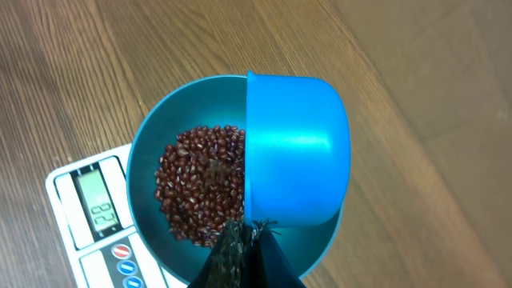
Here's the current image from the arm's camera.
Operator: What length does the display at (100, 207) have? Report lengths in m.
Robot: Along its longest axis, the display at (100, 207) measures 0.052 m.
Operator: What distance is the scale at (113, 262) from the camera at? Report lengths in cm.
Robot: Relative to the camera, the scale at (113, 262) sits at a depth of 21.8 cm.
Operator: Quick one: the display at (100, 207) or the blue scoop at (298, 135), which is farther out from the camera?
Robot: Of the blue scoop at (298, 135) and the display at (100, 207), the one farther from the camera is the display.
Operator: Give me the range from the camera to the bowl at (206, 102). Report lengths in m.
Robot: The bowl at (206, 102) appears at a camera distance of 0.233 m.
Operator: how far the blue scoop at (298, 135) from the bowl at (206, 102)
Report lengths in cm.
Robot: Going straight from the blue scoop at (298, 135) to the bowl at (206, 102) covers 14.1 cm.
